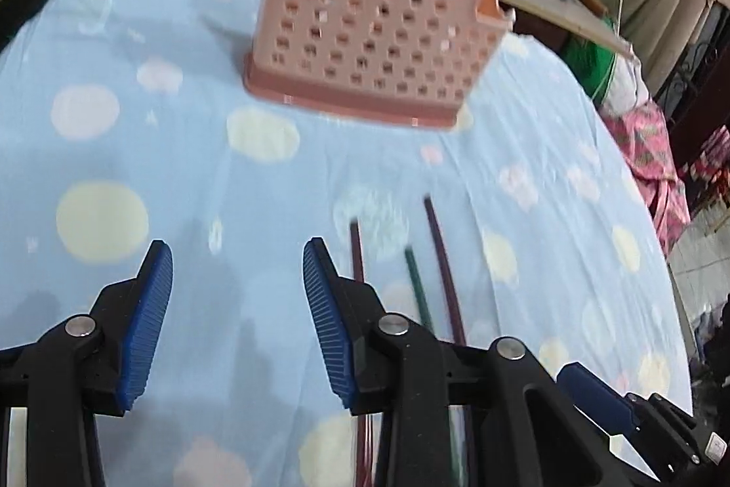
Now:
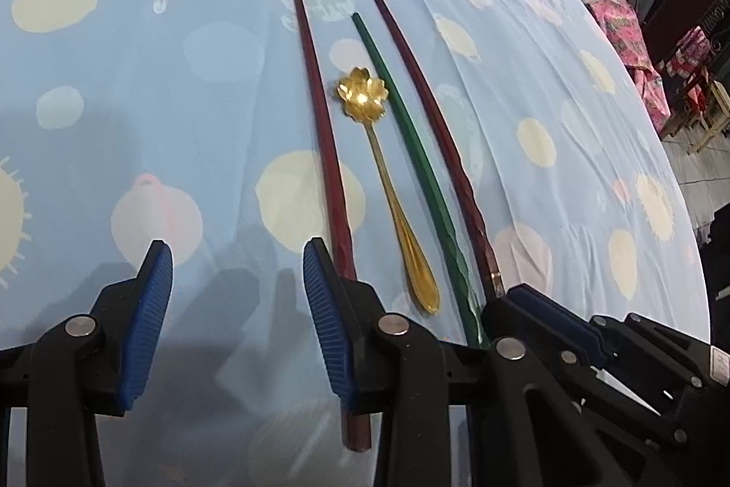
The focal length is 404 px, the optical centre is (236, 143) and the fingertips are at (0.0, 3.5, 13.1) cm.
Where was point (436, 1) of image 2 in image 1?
[485, 208]
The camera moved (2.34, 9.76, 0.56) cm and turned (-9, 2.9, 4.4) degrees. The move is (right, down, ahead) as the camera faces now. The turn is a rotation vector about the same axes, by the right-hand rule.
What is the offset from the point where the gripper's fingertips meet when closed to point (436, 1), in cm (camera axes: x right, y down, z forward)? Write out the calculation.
Match in image 1: (485, 208)
Lens distortion: too large to triangulate
Depth by eye ≈ 25.6 cm
Right of the camera ≈ 14.6 cm
Down from the camera ≈ -10.3 cm
From the fingertips = (right, down, depth) - fingertips = (14.6, -10.3, 25.6) - (0.0, 3.5, 13.1) = (14.6, -13.8, 12.5) cm
Between the fingers? no
